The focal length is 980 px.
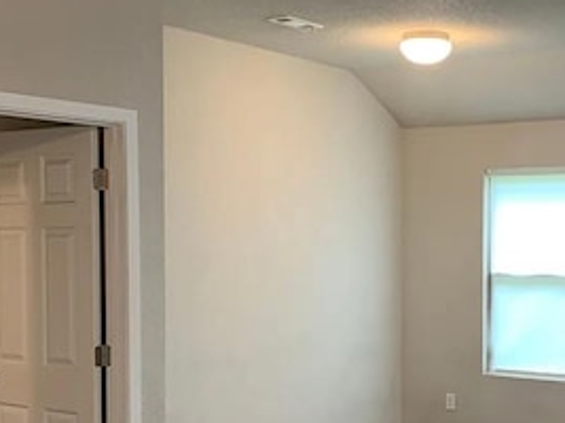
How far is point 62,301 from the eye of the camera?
4.42 metres

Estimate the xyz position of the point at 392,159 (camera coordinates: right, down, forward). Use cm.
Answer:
(84, -39, 747)

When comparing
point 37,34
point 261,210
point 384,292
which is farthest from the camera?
point 384,292

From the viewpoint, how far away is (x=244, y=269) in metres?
6.10

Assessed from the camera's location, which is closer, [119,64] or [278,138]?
[119,64]

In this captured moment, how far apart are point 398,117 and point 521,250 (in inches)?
54.2

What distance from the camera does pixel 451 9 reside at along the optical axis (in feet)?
16.1

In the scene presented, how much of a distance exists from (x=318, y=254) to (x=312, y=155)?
0.67 meters

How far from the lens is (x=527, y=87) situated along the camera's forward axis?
6506 mm

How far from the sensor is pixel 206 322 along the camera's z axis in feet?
19.1

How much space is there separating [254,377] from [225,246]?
85 centimetres

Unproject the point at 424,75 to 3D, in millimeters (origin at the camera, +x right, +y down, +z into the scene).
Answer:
(974, -934, 6741)

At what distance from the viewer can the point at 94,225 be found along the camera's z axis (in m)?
4.31

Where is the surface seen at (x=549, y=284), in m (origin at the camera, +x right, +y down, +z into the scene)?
(1.91, 0.52, 6.87)

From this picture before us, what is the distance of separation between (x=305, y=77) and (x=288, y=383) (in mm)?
2008

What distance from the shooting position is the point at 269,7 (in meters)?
4.99

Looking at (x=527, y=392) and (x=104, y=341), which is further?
(x=527, y=392)

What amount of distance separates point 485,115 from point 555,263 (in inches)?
46.4

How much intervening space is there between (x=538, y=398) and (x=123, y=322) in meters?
3.65

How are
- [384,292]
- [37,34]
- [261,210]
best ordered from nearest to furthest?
[37,34] < [261,210] < [384,292]

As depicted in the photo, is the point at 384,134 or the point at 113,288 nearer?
the point at 113,288

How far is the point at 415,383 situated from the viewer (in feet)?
24.5

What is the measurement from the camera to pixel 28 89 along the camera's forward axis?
3896 millimetres
